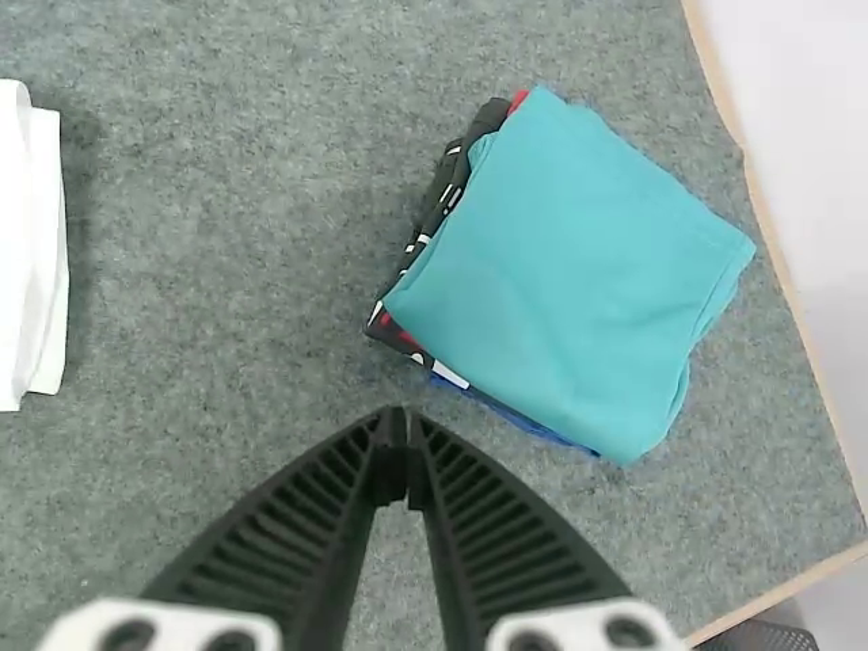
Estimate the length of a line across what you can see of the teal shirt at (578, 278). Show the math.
True size: about 16.8 cm
Opposite edges: (420, 202), (701, 338)
Size in the image = sqrt((701 - 420)^2 + (338 - 202)^2) = 312 px
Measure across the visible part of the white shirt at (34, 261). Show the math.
True size: about 13.2 cm
Opposite edges: (34, 107), (34, 392)
Size in the image = 392 - 107 = 285 px
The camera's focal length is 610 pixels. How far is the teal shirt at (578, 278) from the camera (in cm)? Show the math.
Depth = focal length * true size / size in the image = 610 * 16.8 / 312 = 32.8 cm
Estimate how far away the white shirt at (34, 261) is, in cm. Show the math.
Depth = focal length * true size / size in the image = 610 * 13.2 / 285 = 28.3 cm
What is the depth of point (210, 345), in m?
0.304
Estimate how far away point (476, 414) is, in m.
0.349
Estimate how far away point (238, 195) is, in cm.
32.5
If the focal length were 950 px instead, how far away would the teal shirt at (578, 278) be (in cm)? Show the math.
Depth = focal length * true size / size in the image = 950 * 16.8 / 312 = 51.2 cm
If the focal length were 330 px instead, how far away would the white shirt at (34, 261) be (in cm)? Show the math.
Depth = focal length * true size / size in the image = 330 * 13.2 / 285 = 15.3 cm
